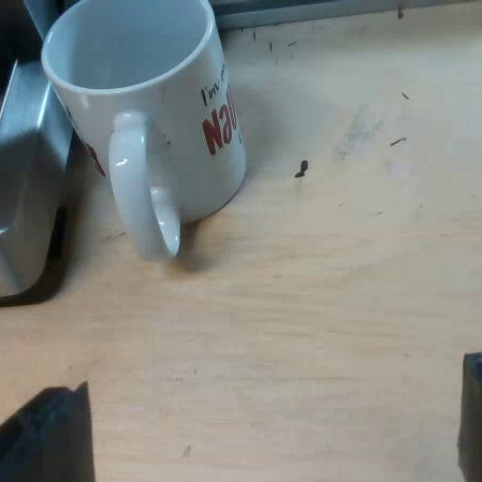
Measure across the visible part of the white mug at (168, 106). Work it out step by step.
Real size ≈ 7.5 cm
Endpoints: (88, 148), (227, 76)
Size in the image = √((227 - 88)² + (148 - 76)²) = 157 px
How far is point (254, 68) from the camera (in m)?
0.42
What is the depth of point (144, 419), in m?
0.30
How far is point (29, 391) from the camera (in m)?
0.31
